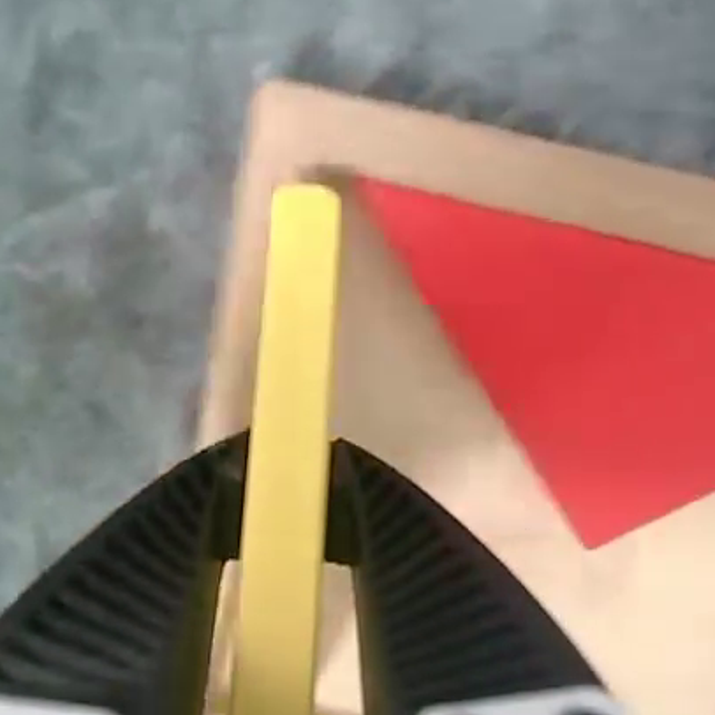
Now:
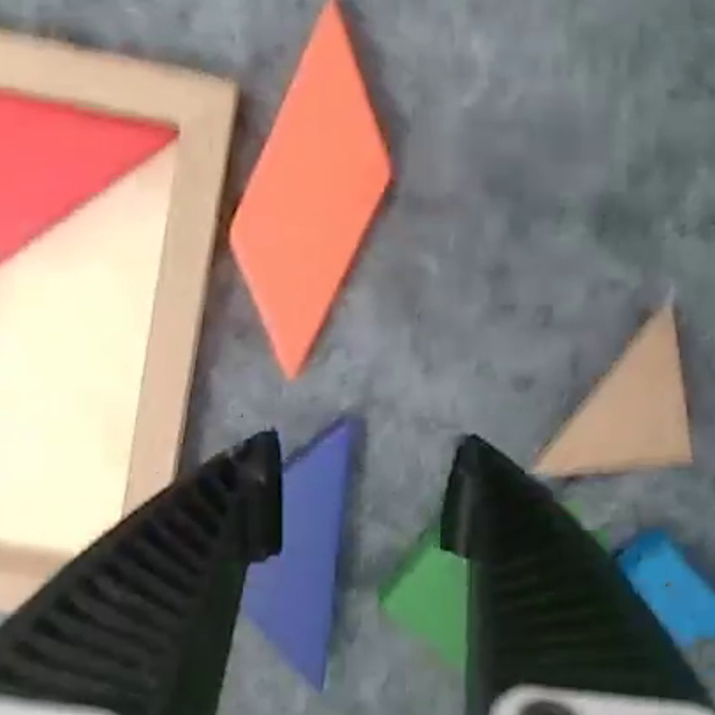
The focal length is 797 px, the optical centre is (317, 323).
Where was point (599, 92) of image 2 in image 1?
out of view
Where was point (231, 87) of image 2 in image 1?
out of view
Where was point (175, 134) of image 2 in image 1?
out of view
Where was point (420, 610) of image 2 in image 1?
out of view
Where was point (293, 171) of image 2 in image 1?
out of view
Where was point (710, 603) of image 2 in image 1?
out of view
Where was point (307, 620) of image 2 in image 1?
out of view
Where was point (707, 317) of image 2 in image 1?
out of view
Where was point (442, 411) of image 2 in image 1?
out of view
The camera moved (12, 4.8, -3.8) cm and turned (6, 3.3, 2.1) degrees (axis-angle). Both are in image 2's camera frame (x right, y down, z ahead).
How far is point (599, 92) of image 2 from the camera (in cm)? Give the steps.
In image 1: out of view, so can't triangulate
Depth ≈ 16.2 cm
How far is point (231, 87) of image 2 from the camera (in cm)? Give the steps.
In image 1: out of view, so can't triangulate
Depth ≈ 15.4 cm
